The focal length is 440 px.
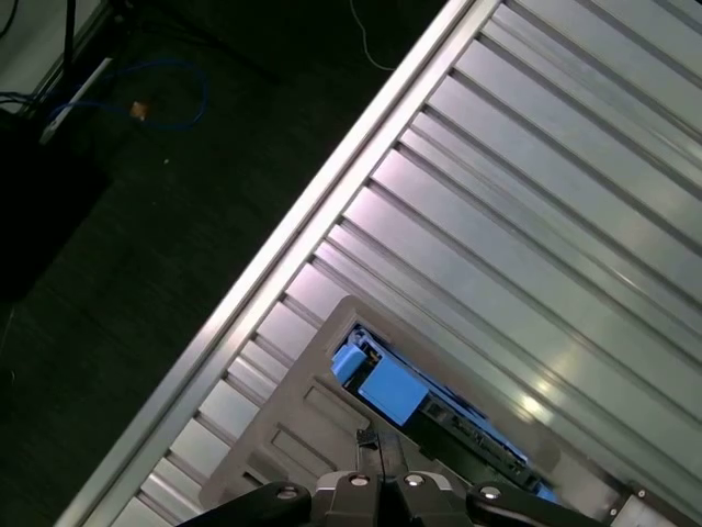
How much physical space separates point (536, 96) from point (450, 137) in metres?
0.082

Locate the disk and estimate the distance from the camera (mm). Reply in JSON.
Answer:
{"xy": [386, 389], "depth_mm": 199}

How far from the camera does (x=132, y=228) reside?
1.170 meters

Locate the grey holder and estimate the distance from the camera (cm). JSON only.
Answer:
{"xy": [286, 428], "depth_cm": 34.3}

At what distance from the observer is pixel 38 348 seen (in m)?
1.156

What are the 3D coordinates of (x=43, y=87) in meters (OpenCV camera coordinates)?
(-0.771, -0.455, 1.074)

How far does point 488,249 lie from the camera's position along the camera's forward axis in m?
0.360

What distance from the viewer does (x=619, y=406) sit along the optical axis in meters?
0.354

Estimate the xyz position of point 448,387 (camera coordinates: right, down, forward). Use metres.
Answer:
(0.077, 0.094, 0.345)

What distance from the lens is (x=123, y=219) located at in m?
1.172

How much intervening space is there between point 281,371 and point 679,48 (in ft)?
1.404

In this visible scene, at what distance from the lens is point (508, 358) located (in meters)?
0.356

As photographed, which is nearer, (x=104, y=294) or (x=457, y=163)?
(x=457, y=163)

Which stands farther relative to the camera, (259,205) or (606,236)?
(259,205)

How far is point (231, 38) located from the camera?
3.948 feet

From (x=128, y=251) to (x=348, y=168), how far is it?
3.278 feet

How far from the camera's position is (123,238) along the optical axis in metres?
1.169

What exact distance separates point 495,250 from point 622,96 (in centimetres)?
17.2
